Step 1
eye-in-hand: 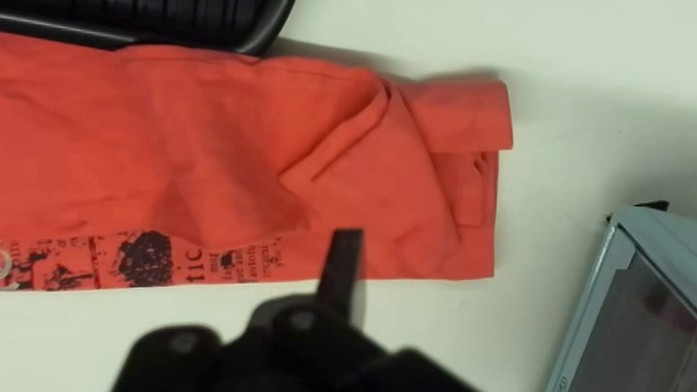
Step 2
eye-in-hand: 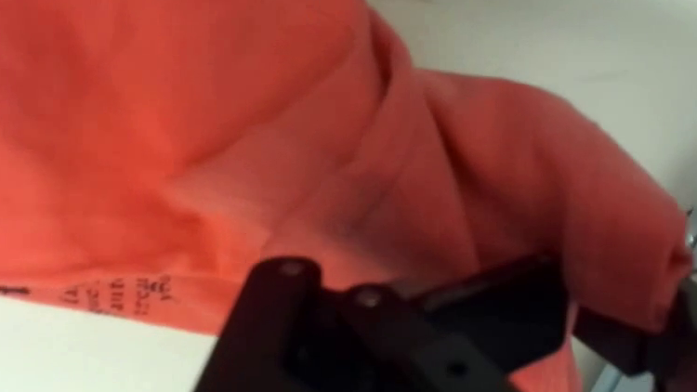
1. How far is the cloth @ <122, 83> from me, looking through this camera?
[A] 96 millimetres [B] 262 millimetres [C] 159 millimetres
[C] 159 millimetres
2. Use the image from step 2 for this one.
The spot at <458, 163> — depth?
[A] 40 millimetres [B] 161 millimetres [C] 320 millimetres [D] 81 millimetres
[B] 161 millimetres
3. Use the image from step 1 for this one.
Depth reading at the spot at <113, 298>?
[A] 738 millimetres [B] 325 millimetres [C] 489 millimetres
[C] 489 millimetres
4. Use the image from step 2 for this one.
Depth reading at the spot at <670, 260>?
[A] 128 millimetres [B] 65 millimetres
[A] 128 millimetres
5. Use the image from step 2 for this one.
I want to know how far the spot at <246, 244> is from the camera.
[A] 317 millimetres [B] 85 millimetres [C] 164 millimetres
[C] 164 millimetres
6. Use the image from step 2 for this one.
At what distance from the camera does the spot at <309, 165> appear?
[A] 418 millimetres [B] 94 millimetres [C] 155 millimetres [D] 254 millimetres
[C] 155 millimetres
